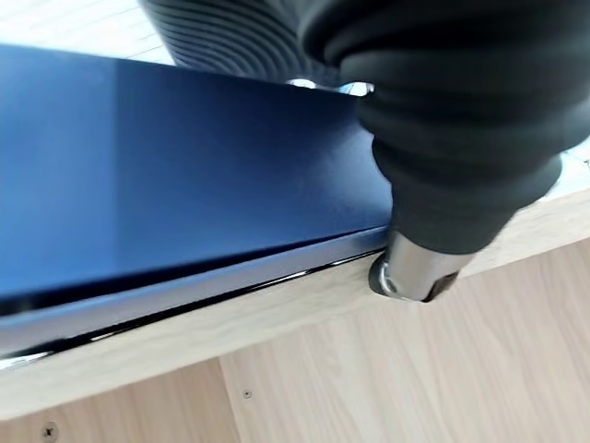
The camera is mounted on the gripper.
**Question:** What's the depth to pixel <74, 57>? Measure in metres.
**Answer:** The distance from the camera to pixel <74, 57> is 0.088m.

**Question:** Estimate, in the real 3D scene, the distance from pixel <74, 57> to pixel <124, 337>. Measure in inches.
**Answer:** Pixel <74, 57> and pixel <124, 337> sit about 3.7in from each other.

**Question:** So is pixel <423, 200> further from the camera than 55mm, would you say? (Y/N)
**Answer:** Y.

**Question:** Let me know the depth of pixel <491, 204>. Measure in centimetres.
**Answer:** Along the camera's viewing axis, pixel <491, 204> is 6.7cm out.

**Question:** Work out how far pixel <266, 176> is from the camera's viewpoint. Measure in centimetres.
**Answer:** Measured from the camera, pixel <266, 176> is 9.8cm away.

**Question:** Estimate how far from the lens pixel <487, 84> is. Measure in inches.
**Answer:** The distance between the lens and pixel <487, 84> is 2.0in.

